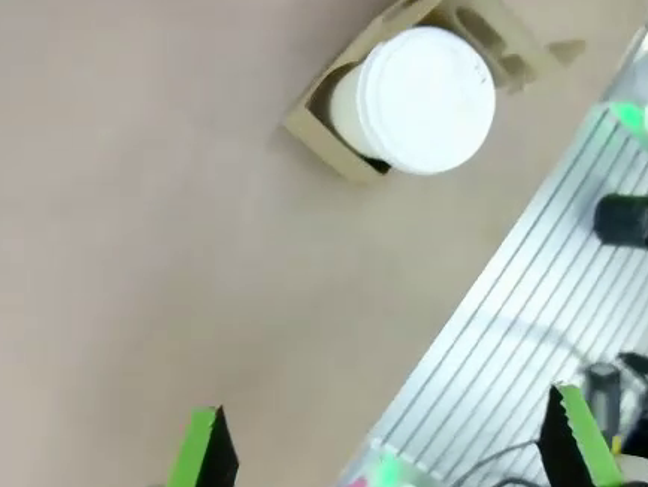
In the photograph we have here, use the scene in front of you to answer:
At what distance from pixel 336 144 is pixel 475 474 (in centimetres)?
55.2

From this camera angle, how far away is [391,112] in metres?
0.310

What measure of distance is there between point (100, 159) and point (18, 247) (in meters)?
0.106

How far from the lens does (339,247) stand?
1.622 feet

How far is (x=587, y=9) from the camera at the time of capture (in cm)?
54.5

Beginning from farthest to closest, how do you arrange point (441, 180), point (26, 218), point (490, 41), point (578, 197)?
point (578, 197) > point (441, 180) > point (26, 218) > point (490, 41)

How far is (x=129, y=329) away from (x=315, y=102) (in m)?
0.250

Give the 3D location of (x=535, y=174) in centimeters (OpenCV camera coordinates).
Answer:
(22.2, -7.6, 54.1)

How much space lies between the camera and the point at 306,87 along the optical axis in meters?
0.474

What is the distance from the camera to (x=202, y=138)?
45.6 centimetres

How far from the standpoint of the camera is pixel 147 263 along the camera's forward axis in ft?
1.485

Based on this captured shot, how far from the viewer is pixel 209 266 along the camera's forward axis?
467mm

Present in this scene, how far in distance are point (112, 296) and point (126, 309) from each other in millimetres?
17

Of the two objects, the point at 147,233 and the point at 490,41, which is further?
the point at 147,233

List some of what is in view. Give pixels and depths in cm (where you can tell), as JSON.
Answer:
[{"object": "short cup", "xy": [414, 100], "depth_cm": 31.2}, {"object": "carrier", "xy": [330, 148]}]

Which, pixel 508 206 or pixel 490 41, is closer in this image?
pixel 490 41

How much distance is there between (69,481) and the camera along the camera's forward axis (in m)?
0.443

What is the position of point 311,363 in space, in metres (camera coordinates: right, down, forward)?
(-0.012, 0.111, 0.495)
